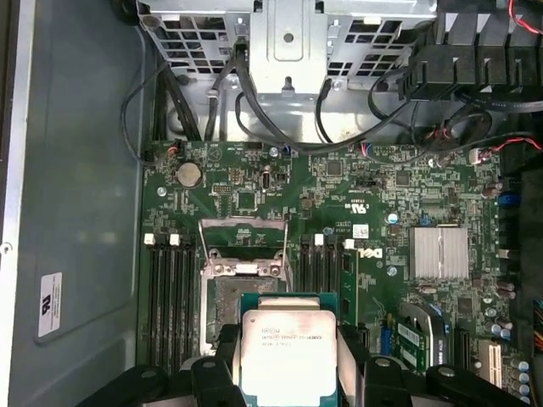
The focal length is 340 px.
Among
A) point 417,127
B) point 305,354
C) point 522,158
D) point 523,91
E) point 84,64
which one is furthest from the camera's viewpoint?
point 417,127

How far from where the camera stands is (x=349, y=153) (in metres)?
0.29

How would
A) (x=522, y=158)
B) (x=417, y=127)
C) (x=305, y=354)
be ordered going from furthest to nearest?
(x=417, y=127), (x=522, y=158), (x=305, y=354)

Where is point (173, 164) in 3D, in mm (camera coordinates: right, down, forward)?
(-82, -36, 287)

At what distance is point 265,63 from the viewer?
208mm

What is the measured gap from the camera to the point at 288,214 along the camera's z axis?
28.3 centimetres

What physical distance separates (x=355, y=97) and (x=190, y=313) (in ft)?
0.78

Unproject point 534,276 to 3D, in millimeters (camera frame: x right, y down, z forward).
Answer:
(195, 51, 245)

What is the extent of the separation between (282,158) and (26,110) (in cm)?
18.6

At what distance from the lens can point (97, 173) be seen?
21.6cm

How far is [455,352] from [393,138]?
0.19 m

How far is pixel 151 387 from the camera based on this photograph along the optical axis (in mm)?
97

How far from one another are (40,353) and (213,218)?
14.9cm

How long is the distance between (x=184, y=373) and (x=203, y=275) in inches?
6.76

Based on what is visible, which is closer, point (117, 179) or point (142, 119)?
point (117, 179)

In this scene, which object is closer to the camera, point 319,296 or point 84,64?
point 319,296

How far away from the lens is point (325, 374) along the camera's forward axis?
0.15 metres

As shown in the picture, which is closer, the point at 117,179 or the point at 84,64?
the point at 84,64

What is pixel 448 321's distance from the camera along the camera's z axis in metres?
0.28

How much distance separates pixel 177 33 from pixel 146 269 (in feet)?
0.60

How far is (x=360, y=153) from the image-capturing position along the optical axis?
0.29 m

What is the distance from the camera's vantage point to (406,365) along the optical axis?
234mm

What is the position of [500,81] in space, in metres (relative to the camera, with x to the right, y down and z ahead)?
(0.148, -0.081, 0.214)
